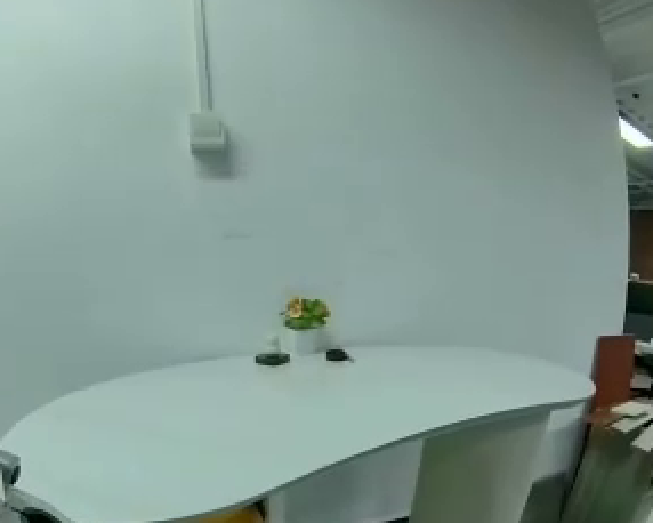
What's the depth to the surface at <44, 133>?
72.0 cm
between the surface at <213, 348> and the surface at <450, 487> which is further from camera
The surface at <213, 348>
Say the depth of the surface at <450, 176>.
112.8 cm
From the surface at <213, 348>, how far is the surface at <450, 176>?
87.6 cm
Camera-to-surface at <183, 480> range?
29.1 cm
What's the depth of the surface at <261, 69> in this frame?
93.4 cm
